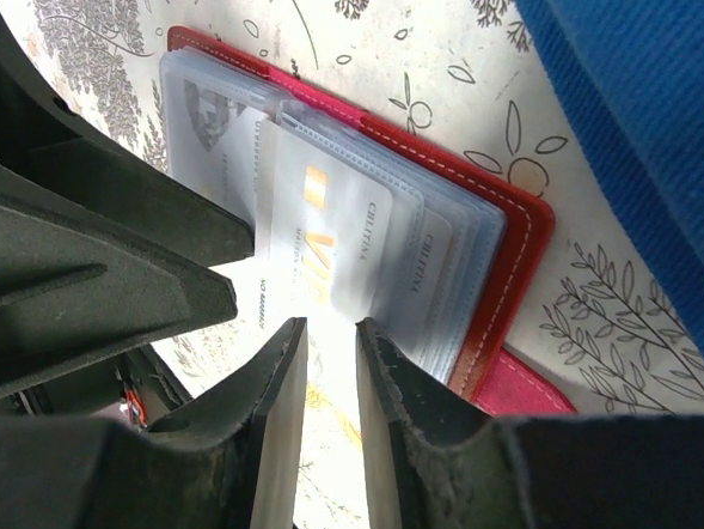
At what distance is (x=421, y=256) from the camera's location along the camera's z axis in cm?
13.2

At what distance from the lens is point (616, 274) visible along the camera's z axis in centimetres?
10.6

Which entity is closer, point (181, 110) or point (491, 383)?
point (491, 383)

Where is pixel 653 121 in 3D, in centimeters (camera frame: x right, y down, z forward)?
(3.9, -1.8, 6.7)

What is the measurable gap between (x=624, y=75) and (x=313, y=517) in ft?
0.80

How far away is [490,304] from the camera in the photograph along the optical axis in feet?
0.42

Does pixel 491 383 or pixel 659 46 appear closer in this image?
pixel 659 46

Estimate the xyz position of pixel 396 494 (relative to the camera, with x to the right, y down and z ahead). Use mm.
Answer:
(5, 27, 61)

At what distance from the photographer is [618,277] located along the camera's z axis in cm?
10.6

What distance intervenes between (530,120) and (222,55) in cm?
11.5

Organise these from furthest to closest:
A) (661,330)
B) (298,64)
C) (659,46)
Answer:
(298,64) → (661,330) → (659,46)

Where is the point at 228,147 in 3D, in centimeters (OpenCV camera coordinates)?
(-4.1, -3.9, 17.2)

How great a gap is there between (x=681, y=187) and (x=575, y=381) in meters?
0.07

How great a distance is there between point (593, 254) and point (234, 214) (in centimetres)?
11.6

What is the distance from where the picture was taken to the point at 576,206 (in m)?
0.11

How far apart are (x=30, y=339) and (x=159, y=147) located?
0.13 meters

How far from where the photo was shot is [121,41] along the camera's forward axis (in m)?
0.24

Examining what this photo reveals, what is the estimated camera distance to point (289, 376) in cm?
10.3

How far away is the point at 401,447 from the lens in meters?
0.06

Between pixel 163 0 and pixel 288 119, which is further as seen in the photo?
pixel 163 0

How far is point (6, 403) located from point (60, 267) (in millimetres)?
276

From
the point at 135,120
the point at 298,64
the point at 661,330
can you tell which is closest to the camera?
the point at 661,330

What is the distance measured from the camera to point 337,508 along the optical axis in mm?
232
